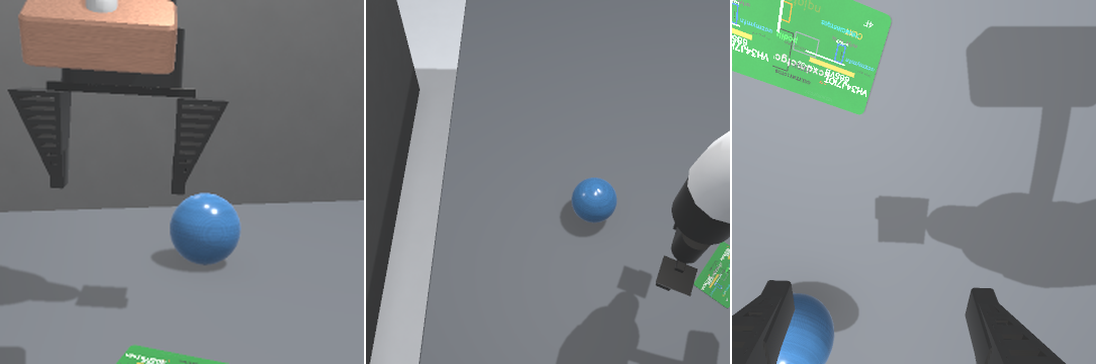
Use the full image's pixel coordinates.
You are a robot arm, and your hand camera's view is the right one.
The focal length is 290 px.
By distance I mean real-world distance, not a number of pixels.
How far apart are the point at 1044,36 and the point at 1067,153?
73mm

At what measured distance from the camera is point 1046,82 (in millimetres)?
166

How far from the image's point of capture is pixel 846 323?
0.26 meters

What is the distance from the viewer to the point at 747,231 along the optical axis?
0.20 meters

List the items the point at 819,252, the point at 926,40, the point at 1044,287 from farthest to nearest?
the point at 1044,287 → the point at 819,252 → the point at 926,40

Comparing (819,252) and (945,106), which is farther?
(819,252)

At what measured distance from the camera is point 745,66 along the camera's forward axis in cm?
15.2

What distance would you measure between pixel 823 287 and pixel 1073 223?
0.20m

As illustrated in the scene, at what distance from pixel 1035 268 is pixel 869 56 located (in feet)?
0.65

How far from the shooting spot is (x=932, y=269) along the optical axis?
0.23 metres

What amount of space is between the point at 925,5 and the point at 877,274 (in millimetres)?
188

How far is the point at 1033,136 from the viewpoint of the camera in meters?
0.18

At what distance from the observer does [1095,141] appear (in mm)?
185

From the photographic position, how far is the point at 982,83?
16.4 centimetres

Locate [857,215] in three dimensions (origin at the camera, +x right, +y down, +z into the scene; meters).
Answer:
(-0.041, 0.024, 0.203)

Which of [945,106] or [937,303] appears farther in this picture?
[937,303]

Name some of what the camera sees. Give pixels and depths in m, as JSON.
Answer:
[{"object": "card", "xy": [803, 45], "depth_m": 0.149}, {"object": "ball", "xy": [808, 333], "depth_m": 0.196}]

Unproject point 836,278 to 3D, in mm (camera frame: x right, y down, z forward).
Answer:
(-64, 79, 232)
